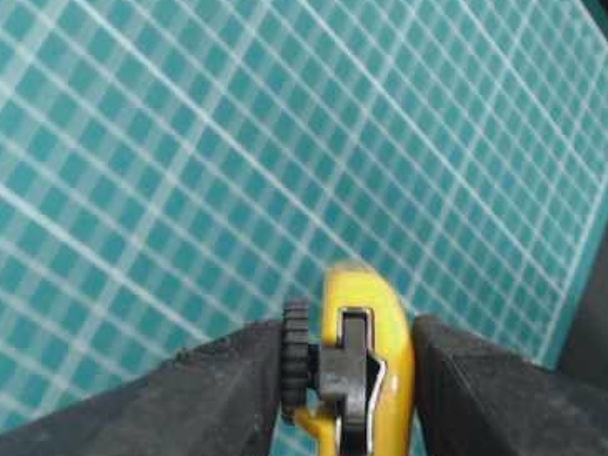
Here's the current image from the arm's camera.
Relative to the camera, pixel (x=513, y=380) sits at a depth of 11 cm.
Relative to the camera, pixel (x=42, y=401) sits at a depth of 25 cm.
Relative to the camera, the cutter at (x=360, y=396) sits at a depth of 15 cm.
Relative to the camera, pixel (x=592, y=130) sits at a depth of 41 cm.
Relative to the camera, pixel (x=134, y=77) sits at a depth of 27 cm.
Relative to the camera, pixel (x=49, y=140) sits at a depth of 25 cm.
